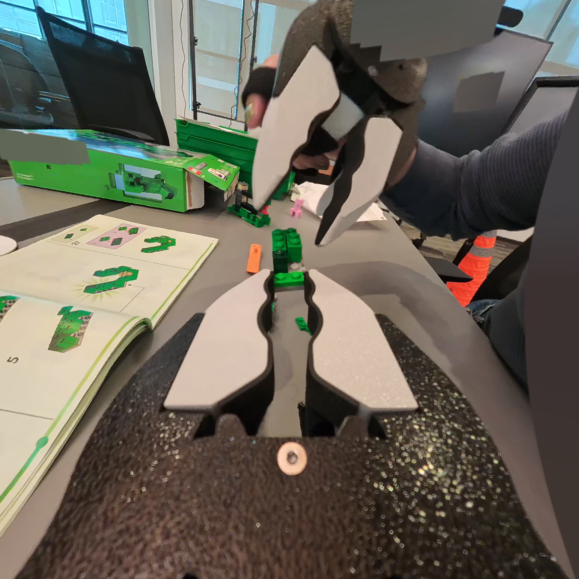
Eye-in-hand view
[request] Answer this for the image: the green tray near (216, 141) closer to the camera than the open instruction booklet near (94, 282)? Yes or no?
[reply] No
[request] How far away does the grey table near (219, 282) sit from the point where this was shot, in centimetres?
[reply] About 29 cm
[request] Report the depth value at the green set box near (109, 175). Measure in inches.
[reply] About 16 in
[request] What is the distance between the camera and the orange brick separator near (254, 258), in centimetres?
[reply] About 34 cm
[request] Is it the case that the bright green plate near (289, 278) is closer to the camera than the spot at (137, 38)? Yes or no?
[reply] Yes
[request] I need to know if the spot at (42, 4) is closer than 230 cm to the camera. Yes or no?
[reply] No
